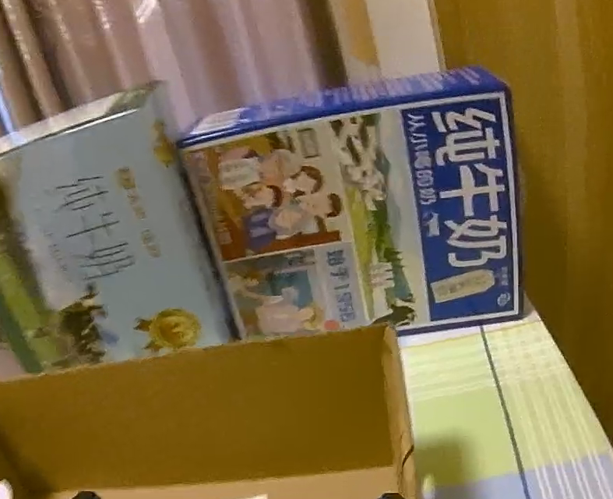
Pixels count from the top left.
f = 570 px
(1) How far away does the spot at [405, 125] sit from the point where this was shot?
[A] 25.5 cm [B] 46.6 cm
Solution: B
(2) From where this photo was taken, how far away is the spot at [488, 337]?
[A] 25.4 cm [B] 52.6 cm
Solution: B
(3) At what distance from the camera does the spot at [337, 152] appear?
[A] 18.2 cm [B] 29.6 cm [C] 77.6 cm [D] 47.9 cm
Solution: D
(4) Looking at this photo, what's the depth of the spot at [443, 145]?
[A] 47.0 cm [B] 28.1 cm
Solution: A
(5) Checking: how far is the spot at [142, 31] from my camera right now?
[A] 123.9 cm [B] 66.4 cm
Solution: A
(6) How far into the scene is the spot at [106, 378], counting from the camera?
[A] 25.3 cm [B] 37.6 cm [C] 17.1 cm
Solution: B
